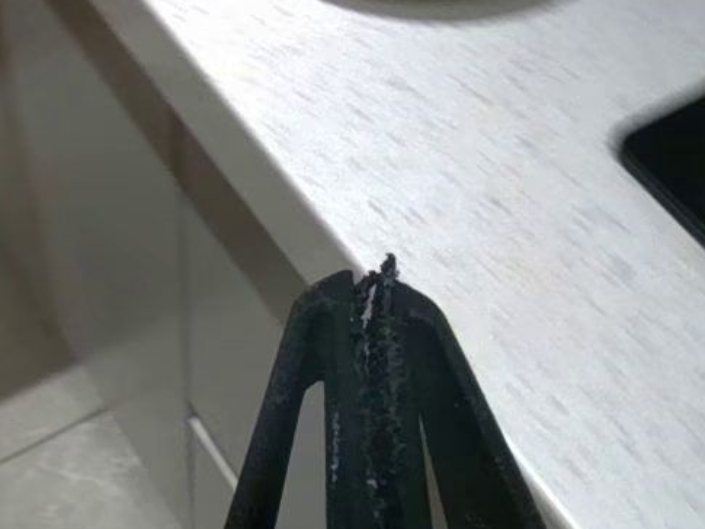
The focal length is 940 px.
closer to viewer point (199, 464) vs point (340, 253)	Point (340, 253)
closer to viewer point (557, 44) vs point (109, 265)	Point (557, 44)
closer to viewer point (489, 57) vs point (89, 375)	Point (489, 57)
viewer distance to point (15, 61)	68.1 cm
3D distance between point (489, 57) and point (199, 464)	49.9 cm
range point (89, 375) to point (15, 61)	50.0 cm
